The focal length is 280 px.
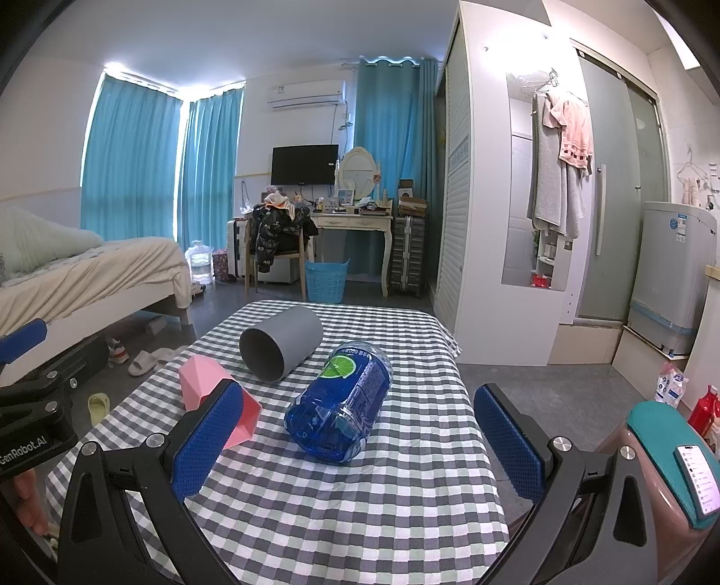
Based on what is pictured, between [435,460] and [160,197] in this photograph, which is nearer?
[435,460]

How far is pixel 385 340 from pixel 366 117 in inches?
109.68

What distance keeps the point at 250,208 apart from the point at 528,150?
104.48 inches

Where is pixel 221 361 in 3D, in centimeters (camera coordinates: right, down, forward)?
(-19.3, 8.2, 34.6)

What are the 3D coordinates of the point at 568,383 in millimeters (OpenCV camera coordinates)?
(1100, 430, 1118)

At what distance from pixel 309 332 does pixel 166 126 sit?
3.900 meters

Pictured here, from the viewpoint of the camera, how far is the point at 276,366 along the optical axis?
323mm

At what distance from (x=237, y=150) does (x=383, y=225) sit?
2045 mm

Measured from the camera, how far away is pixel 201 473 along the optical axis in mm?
64

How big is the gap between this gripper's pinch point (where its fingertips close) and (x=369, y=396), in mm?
101

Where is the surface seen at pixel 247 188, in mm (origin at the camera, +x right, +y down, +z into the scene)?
(-1291, -1301, 2811)

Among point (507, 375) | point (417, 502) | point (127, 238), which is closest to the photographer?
point (417, 502)

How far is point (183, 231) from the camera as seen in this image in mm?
3143

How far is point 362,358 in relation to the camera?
25.1 centimetres

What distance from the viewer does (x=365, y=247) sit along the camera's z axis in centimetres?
273.2

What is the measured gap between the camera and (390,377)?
0.267 meters

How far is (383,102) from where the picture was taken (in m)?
2.330

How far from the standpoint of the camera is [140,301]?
116.5cm

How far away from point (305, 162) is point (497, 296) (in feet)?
7.596

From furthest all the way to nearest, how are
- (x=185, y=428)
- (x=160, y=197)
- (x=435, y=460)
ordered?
(x=160, y=197)
(x=435, y=460)
(x=185, y=428)

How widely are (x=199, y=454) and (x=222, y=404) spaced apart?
0.075ft

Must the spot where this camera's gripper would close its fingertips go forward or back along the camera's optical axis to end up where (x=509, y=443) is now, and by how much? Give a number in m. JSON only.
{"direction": "back", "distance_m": 0.058}

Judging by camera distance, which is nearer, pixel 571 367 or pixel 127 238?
pixel 571 367

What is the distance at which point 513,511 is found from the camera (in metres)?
0.512

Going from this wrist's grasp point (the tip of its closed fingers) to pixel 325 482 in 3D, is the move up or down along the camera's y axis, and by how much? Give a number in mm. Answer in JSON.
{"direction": "down", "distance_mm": 105}

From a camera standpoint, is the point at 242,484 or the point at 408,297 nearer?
the point at 242,484

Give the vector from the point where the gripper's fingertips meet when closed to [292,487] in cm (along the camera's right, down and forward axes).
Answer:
(-5.3, 10.7, 4.6)
